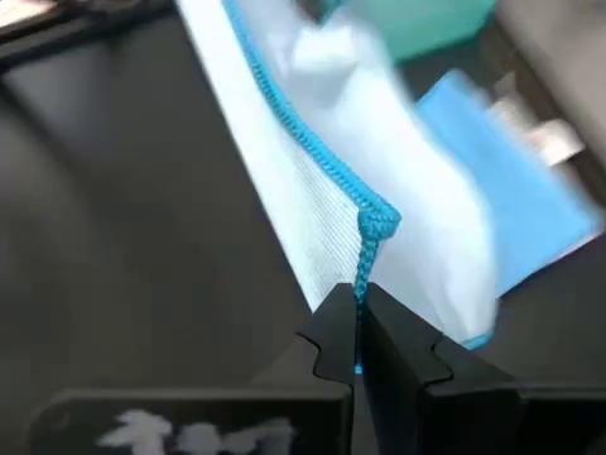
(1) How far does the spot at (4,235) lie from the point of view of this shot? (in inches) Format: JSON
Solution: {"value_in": 20.0}
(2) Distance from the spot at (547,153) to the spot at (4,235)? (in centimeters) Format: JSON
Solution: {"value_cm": 63.2}
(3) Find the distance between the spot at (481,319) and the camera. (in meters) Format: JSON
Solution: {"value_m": 0.343}
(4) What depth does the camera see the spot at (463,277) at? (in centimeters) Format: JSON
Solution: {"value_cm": 34.3}
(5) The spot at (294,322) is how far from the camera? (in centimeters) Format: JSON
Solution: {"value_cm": 39.7}
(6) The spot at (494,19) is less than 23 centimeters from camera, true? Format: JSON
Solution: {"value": false}
